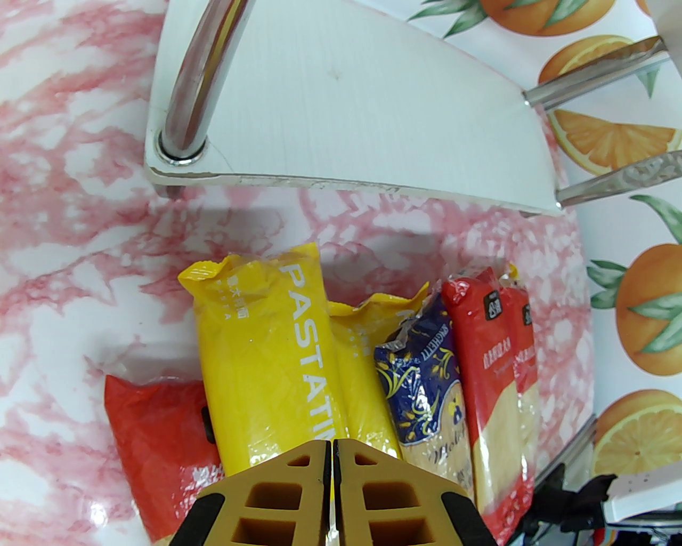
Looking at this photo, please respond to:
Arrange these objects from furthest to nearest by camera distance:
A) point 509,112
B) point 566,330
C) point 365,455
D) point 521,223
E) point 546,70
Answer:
point 546,70, point 566,330, point 521,223, point 509,112, point 365,455

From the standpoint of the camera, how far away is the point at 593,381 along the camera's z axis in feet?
1.882

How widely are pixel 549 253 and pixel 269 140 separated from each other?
1.604 ft

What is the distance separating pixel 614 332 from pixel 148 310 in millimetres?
809

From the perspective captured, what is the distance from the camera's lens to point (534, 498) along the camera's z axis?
15.88 inches

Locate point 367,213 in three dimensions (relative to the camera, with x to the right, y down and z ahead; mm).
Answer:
(32, -54, 313)

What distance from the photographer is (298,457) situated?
7.8 cm

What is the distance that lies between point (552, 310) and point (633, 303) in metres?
0.282

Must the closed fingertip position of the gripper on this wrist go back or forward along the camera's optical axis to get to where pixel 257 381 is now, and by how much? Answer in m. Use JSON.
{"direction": "forward", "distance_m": 0.080}

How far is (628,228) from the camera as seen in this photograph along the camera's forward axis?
0.529 m

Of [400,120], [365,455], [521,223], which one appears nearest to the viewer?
[365,455]

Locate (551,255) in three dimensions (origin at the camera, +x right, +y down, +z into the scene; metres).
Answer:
(0.358, -0.032, 0.499)

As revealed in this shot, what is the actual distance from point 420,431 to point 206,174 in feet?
0.645

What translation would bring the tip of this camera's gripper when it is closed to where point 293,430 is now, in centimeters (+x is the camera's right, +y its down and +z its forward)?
(-1.5, 3.6, 8.7)

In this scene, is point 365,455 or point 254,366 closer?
point 365,455

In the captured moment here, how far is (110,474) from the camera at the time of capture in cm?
17.5

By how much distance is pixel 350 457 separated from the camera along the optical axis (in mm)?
78

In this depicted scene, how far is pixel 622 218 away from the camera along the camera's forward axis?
1.769 feet

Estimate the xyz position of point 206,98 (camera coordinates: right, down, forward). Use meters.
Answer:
(-0.050, -0.070, 0.125)

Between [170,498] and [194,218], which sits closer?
[170,498]

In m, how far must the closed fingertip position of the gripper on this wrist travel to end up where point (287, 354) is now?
0.093

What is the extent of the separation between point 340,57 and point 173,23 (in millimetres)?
130

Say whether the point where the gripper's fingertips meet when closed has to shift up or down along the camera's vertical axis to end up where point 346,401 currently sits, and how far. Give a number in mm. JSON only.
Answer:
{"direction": "down", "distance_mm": 32}

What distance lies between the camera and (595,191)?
352 mm

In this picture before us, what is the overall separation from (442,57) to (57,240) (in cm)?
39.1

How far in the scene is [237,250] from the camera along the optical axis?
9.85 inches

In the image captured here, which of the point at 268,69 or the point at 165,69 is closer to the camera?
the point at 165,69
